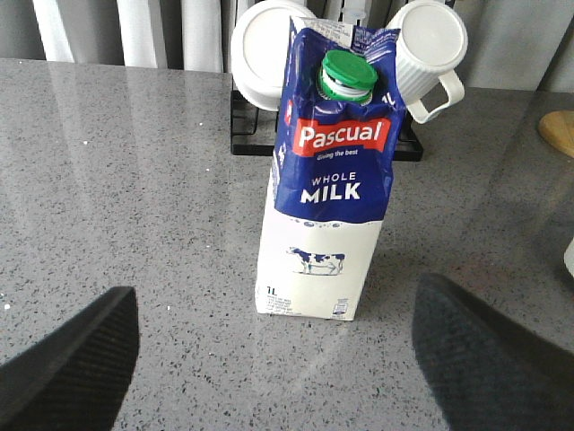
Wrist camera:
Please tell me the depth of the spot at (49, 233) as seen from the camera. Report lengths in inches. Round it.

It's 15 inches away.

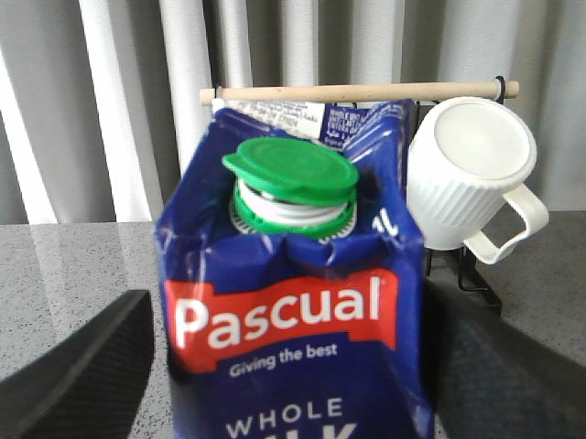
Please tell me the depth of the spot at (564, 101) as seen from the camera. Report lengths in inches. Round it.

It's 21 inches away.

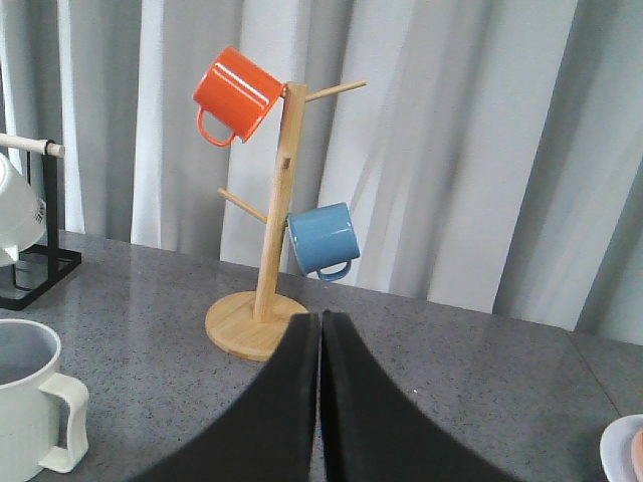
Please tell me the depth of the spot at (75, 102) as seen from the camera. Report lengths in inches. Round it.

It's 26 inches away.

